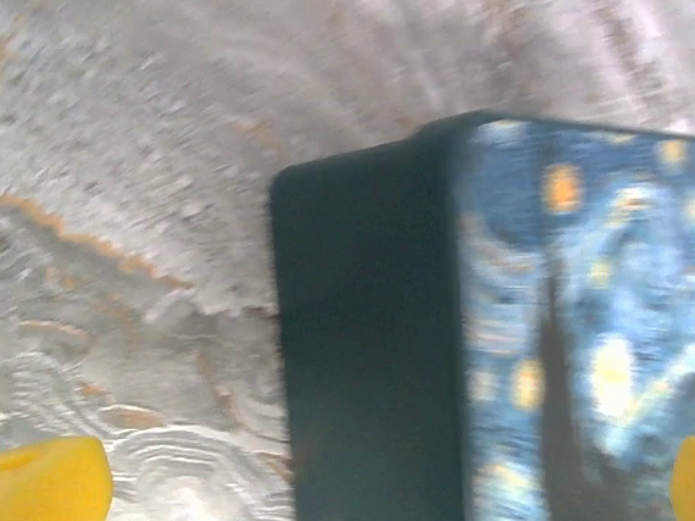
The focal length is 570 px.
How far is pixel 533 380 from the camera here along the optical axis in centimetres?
12.6

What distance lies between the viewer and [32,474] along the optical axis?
0.079m

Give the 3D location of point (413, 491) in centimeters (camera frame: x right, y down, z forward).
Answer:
(1.5, 5.2, 12.6)

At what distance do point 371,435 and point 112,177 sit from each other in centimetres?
9.0

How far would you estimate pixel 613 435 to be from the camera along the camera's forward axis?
0.150m

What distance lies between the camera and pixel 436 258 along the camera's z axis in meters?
0.114

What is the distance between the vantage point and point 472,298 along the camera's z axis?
113mm

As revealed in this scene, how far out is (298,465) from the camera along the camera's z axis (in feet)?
0.559

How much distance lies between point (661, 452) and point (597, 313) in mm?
61

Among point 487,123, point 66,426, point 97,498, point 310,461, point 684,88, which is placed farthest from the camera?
point 684,88

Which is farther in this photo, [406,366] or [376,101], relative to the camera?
[376,101]

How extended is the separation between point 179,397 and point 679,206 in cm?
16.5

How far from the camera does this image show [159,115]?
0.150m

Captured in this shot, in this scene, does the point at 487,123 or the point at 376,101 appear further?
the point at 376,101

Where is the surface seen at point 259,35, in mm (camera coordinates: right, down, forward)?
(-26, -67, 169)

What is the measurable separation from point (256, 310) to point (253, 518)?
0.061 metres

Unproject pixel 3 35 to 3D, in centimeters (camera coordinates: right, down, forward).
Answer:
(-7.6, -5.0, 12.9)

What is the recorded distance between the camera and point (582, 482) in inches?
5.48

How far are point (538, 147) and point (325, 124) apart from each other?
0.078 m

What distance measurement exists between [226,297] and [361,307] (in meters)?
0.046

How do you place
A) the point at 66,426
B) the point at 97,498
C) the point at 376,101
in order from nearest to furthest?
1. the point at 97,498
2. the point at 66,426
3. the point at 376,101

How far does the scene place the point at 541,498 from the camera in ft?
0.421
